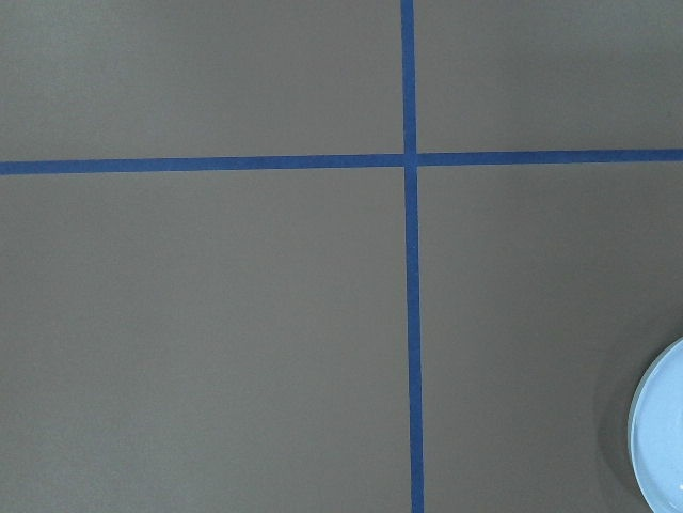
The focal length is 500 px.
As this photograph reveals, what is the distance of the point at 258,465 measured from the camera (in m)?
0.386

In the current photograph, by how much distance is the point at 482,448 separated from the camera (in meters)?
0.389

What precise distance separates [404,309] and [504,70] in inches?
7.86

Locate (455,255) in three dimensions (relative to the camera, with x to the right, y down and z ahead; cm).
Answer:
(8.8, -0.3, 38.5)

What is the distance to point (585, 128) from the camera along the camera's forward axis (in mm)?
384

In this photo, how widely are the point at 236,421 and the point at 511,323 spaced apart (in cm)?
22.7

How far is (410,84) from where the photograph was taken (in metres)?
0.382

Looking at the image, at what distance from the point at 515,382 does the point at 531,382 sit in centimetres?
1.3

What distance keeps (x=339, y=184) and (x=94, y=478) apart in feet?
0.975

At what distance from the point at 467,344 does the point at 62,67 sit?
37.7cm

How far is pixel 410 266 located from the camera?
1.263 feet

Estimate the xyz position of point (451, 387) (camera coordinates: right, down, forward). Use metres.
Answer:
(0.086, 0.100, 0.387)

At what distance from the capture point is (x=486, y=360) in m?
0.387

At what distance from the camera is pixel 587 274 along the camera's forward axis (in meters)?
0.386

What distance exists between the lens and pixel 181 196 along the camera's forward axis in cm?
38.1

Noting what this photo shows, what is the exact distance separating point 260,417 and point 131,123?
0.810 ft

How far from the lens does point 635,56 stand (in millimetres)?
383

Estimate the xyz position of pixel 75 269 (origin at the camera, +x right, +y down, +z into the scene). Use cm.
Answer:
(-20.5, 0.8, 38.1)
